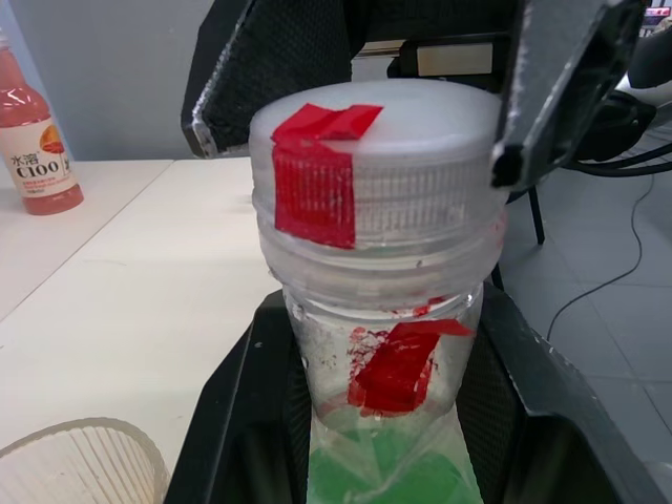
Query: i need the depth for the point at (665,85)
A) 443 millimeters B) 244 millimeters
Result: B
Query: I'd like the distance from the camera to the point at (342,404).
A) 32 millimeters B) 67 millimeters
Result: B
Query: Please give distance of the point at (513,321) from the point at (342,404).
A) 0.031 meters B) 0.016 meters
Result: A
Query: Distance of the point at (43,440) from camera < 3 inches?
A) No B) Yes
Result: A
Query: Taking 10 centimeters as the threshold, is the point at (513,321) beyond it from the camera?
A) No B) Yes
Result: A
